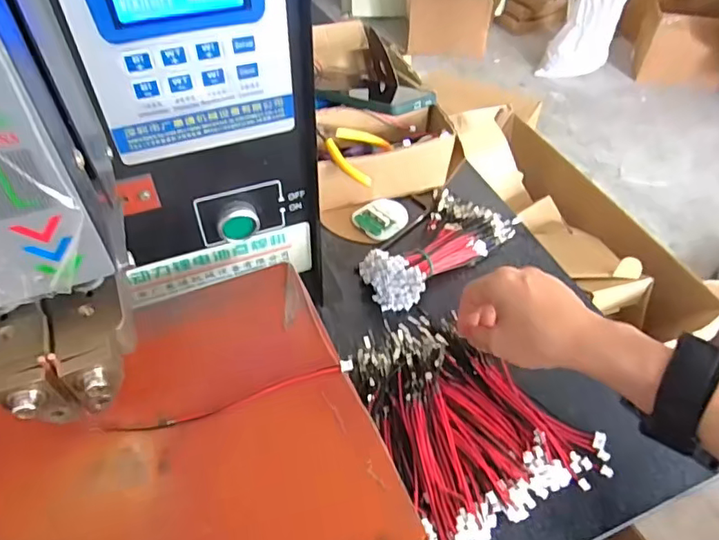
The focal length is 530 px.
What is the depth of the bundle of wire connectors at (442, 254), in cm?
52.0
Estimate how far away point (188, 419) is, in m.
0.296
